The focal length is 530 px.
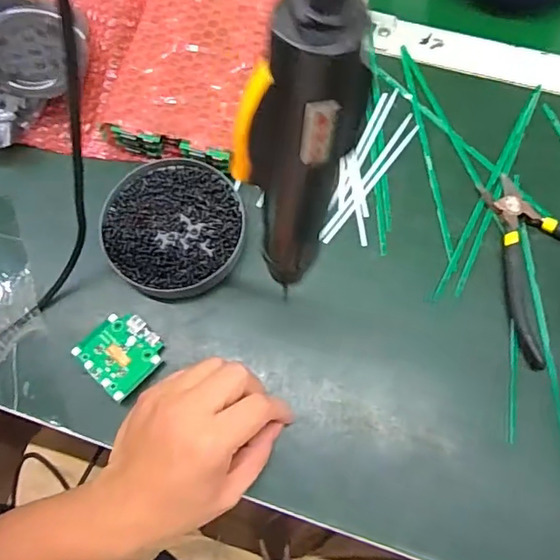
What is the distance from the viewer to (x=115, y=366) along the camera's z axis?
39.0cm

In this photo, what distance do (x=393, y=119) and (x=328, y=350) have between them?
0.212 m

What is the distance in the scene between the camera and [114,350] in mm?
397

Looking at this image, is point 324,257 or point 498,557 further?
point 324,257

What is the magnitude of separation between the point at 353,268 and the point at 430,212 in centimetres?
8.0

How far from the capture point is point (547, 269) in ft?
1.385

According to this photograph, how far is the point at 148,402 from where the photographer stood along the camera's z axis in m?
0.350

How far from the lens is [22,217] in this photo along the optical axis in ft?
1.432

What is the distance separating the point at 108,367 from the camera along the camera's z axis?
390 millimetres

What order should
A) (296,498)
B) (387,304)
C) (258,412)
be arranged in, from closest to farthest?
(258,412), (296,498), (387,304)

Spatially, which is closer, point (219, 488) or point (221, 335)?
point (219, 488)

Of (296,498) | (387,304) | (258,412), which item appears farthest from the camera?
(387,304)

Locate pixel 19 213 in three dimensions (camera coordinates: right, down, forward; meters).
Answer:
(-0.221, -0.056, 0.436)

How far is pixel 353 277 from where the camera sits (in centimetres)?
42.3

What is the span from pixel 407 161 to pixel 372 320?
0.142 m

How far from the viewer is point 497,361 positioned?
402 mm

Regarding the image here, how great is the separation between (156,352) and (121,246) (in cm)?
8.9

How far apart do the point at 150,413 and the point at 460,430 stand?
0.721ft

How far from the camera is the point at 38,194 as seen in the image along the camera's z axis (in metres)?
0.437

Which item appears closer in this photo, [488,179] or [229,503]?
[229,503]

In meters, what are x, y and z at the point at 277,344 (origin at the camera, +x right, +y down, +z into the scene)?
(-0.002, 0.049, 0.405)

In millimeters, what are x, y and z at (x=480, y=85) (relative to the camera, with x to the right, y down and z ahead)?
(178, -174, 485)

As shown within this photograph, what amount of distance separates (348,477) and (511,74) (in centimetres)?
37.4
